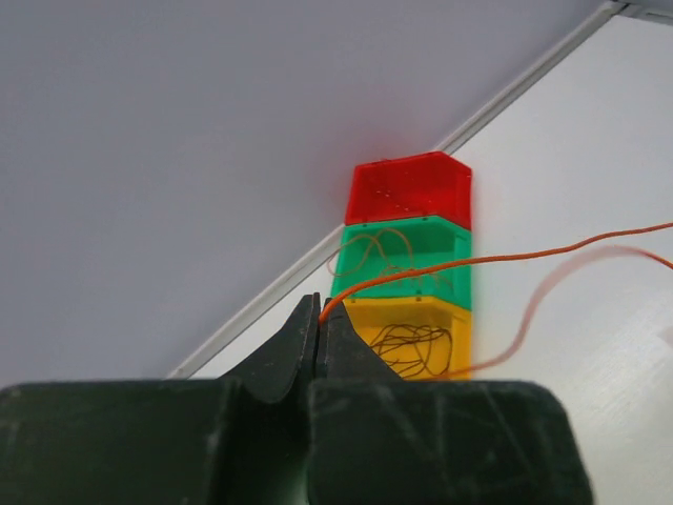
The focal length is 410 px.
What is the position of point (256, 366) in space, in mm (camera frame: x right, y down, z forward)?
(-17, 22, 84)

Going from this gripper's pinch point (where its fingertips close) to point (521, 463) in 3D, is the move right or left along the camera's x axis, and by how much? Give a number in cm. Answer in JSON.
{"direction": "right", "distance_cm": 1.9}

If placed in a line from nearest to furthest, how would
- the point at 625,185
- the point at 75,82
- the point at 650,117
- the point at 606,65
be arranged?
the point at 75,82
the point at 625,185
the point at 650,117
the point at 606,65

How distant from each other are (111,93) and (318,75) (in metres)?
0.248

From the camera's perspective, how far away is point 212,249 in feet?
2.017

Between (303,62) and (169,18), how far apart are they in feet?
0.538

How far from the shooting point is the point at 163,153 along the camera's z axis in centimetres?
49.1

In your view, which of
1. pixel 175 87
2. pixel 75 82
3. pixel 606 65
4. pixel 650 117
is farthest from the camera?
pixel 606 65

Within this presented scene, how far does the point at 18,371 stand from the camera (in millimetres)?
556

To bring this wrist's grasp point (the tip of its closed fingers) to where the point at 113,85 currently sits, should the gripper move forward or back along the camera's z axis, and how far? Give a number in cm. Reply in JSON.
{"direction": "forward", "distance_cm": 27.4}

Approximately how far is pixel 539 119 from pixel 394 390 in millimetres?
754

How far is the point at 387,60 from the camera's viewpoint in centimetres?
58.2

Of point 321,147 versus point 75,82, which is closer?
point 75,82

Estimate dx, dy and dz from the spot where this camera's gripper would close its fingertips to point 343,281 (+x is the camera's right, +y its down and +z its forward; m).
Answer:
(0.011, 0.016, 0.424)

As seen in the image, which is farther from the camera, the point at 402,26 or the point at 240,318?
the point at 240,318

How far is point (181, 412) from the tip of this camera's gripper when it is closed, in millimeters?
118

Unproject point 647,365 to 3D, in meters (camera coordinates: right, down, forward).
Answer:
(0.334, 0.116, 0.442)

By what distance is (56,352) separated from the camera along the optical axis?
0.573m

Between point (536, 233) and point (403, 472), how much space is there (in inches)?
23.96

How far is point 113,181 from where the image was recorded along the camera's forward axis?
18.85 inches

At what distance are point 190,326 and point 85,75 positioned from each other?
406 millimetres

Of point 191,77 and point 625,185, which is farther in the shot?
point 625,185

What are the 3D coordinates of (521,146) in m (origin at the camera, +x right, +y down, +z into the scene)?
(0.292, -0.179, 0.658)

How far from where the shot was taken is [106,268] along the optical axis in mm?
540

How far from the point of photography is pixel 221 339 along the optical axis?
2.317 feet

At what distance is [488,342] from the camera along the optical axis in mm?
523

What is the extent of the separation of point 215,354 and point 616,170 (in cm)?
67.4
